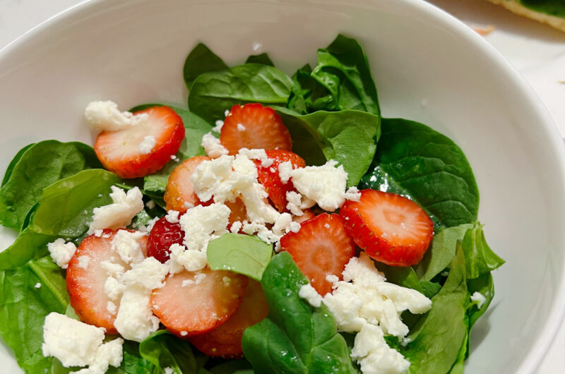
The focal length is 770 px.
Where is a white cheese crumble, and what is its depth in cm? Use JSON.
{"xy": [111, 116], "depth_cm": 31.0}
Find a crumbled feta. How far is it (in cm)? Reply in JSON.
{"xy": [371, 299], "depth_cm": 26.9}
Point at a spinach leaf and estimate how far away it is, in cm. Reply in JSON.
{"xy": [441, 324], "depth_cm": 26.6}
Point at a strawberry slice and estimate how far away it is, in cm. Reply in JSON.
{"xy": [93, 280], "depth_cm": 28.0}
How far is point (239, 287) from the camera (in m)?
0.27
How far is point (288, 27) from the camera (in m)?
0.31
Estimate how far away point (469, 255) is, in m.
0.27
